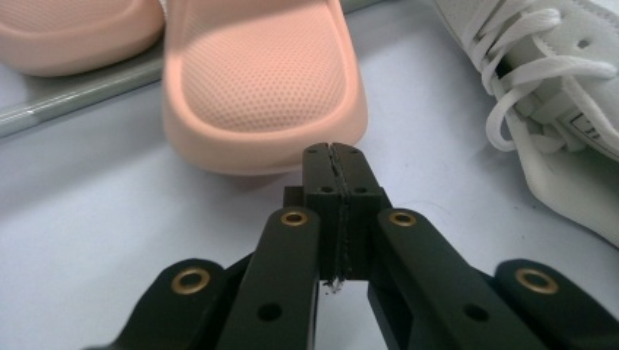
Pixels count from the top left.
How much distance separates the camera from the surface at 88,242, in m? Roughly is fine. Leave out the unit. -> 0.13
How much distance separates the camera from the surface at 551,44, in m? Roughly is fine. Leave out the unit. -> 0.12
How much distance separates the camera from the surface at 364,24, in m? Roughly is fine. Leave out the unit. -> 0.23
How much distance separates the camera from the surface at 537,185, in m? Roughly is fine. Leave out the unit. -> 0.14
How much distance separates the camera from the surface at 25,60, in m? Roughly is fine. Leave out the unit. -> 0.15
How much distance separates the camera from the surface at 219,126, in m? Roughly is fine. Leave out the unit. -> 0.12
